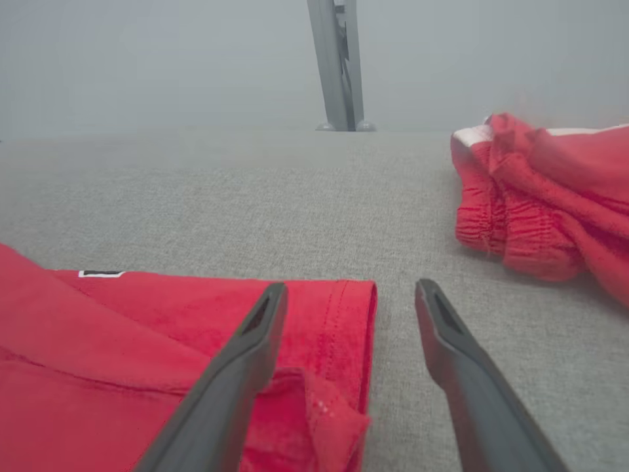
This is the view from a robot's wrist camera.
Input: Does pixel [539, 356] or pixel [172, 158] sit farther from the camera? Tell me briefly.
Output: It's pixel [172, 158].
Input: Please report the distance between the lens and pixel [356, 39]. I need it in metres. Tell me briefly.
Output: About 0.522 m from the camera.
Input: Which is nearest the camera out of pixel [470, 51] and pixel [61, 153]? Tell me briefly.
Output: The nearer one is pixel [61, 153].
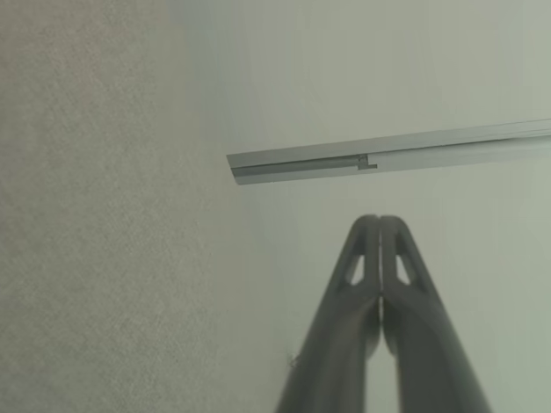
Input: Does pixel [472, 300] or pixel [236, 296] sit farther from the camera? Tell me briefly.
Output: It's pixel [472, 300].
Input: Please report the distance between the lens and pixel [162, 131]. I need it in metres. Tell me briefly.
Output: About 0.324 m from the camera.
Input: Which is nearest the camera out of pixel [425, 166] and pixel [231, 280]? Tell me briefly.
Output: The nearer one is pixel [231, 280].
